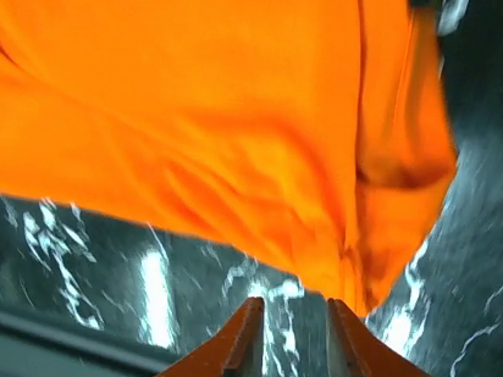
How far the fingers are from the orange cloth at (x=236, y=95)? Around 4.2 inches.
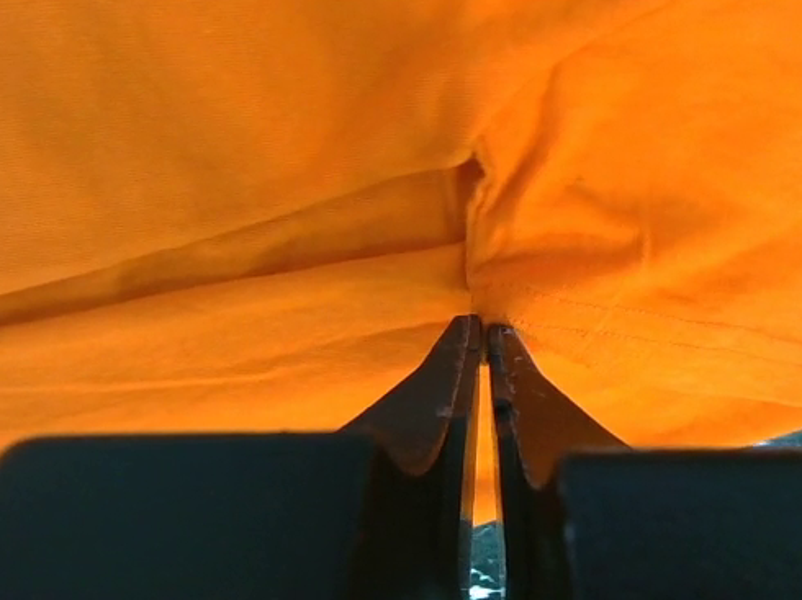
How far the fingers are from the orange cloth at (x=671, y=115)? Around 2.6 inches.
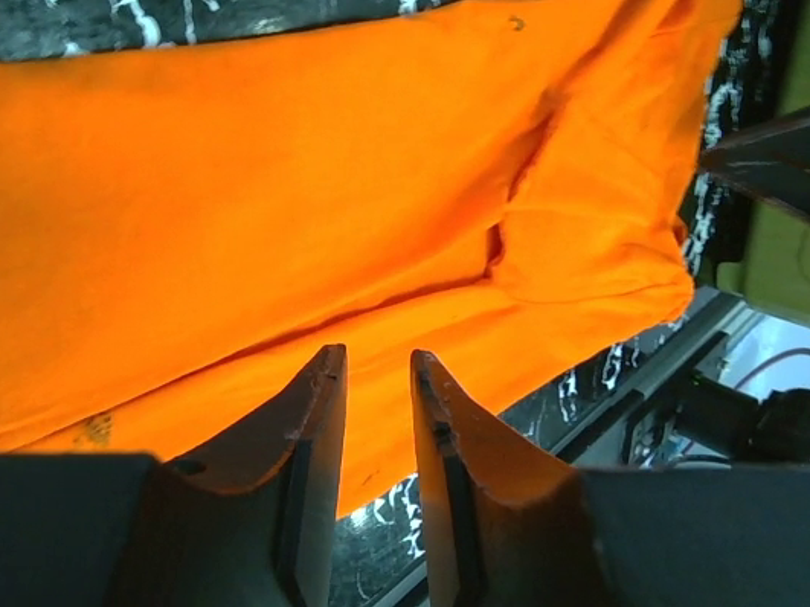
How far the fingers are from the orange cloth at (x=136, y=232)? Around 3.4 inches.
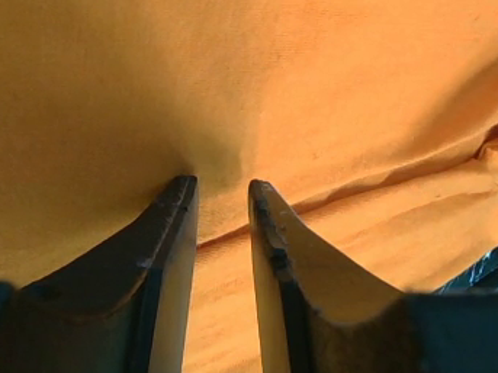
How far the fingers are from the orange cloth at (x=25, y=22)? Around 2.9 inches.
